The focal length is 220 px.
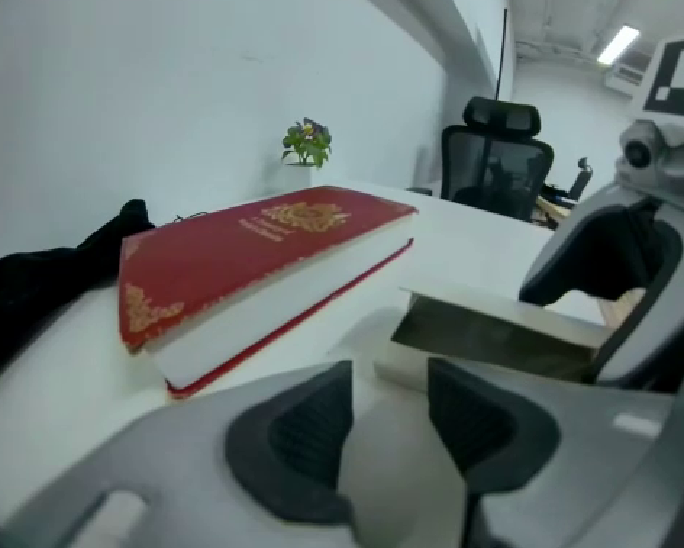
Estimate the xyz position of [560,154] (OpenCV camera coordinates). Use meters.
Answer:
(3.640, -2.016, 2.252)

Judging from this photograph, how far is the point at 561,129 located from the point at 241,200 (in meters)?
4.749

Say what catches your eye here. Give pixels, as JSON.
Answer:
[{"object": "glasses case", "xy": [502, 338]}]

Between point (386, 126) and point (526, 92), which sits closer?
point (386, 126)

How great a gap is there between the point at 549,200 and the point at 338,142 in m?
1.023

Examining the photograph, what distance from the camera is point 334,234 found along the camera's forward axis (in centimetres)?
17.3

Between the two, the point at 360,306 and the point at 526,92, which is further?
the point at 526,92

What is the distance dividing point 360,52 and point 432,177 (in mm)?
866

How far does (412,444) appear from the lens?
0.088 metres

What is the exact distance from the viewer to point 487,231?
12.09 inches

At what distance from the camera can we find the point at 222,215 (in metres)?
0.224

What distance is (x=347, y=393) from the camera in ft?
0.315

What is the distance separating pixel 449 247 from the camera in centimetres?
26.0

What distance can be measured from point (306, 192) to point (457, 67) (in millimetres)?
1412

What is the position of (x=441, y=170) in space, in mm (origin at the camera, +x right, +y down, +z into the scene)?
(619, -664, 1202)

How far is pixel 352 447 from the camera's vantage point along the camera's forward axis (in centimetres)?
9.0

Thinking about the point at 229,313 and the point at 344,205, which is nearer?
the point at 229,313

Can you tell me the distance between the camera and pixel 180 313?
96mm
